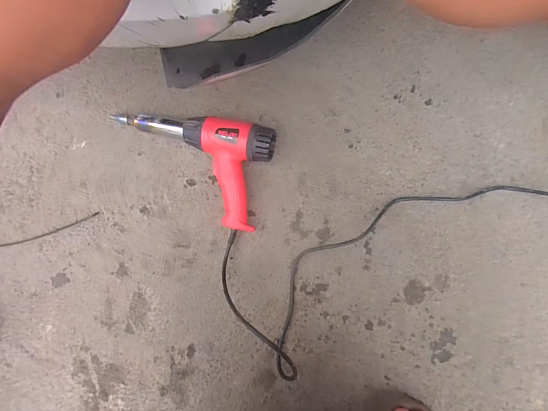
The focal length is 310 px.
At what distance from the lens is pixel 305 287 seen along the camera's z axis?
0.53 m

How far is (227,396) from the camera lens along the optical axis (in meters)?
0.51

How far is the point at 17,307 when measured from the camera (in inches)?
21.27

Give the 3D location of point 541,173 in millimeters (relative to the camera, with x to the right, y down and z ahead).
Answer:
(472, -56, 562)

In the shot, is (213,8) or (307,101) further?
(307,101)

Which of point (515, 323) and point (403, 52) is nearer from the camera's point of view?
point (515, 323)

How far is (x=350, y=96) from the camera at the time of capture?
0.58 m

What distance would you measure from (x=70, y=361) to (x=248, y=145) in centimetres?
49.2

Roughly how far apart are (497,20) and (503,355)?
0.58 metres

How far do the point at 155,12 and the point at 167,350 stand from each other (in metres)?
0.51

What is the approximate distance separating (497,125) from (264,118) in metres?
0.41

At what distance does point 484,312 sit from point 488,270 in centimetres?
7.1

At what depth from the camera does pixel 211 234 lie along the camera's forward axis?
0.55 meters

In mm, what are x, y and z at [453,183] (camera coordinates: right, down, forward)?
(314, -37, 552)

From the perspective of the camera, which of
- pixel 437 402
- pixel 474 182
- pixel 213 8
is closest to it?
pixel 213 8

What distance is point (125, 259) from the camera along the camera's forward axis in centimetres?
54.9

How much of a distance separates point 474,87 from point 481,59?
0.174ft

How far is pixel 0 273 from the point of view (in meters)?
0.55

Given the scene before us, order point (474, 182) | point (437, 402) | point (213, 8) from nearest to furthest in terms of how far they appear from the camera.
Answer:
point (213, 8), point (437, 402), point (474, 182)

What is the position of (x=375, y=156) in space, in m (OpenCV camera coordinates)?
(0.181, -0.087, 0.563)

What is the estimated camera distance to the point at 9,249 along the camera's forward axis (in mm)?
554

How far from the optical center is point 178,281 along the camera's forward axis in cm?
53.9

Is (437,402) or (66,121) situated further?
(66,121)
